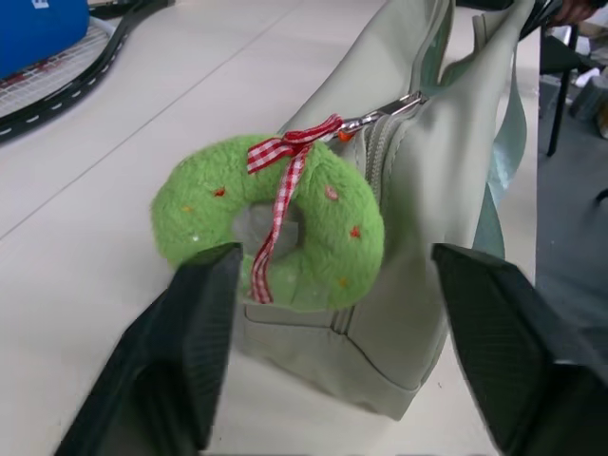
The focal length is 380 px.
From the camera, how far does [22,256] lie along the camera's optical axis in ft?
0.87

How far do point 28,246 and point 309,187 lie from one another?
258 millimetres

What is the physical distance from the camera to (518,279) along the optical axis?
75 millimetres

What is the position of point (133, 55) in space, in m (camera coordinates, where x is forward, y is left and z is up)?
(0.468, 0.215, 0.222)

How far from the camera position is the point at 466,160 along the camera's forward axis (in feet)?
0.40

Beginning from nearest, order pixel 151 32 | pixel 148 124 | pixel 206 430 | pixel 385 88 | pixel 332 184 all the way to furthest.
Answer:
pixel 206 430, pixel 332 184, pixel 385 88, pixel 148 124, pixel 151 32

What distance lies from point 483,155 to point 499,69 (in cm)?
5.2

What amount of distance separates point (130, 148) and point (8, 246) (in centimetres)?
13.0

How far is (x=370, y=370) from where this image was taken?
0.16m

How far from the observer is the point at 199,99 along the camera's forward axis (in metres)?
0.41

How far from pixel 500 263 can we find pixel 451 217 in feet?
0.12

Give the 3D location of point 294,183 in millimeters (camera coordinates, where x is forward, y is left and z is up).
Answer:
(111, 3, 14)

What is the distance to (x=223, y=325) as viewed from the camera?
8.5 centimetres

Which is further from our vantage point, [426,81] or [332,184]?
[426,81]

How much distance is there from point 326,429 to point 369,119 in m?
0.16

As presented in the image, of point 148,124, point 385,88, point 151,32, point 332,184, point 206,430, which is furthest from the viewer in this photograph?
point 151,32

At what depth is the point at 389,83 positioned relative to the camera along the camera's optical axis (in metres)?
0.18

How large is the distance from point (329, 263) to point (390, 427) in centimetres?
13.3

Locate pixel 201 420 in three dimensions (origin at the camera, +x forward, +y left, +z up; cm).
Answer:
(6.9, 1.9, -3.5)

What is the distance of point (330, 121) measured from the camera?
0.412ft

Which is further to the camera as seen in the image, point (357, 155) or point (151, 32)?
point (151, 32)

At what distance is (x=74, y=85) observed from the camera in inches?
15.30

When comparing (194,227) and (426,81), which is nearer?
(194,227)
